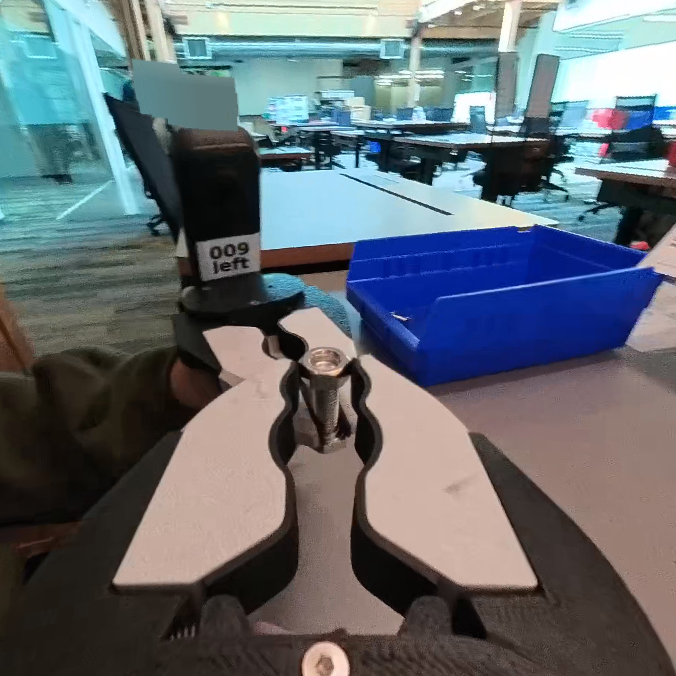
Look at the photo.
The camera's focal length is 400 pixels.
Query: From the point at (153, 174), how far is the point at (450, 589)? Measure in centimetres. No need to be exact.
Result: 125
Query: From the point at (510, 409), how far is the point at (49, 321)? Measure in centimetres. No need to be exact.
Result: 268
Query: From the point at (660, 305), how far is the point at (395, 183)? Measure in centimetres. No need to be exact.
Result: 99
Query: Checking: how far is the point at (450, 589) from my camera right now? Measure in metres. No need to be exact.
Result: 0.06
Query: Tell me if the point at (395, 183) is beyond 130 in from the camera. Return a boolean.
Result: false
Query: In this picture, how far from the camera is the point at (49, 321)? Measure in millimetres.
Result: 2322
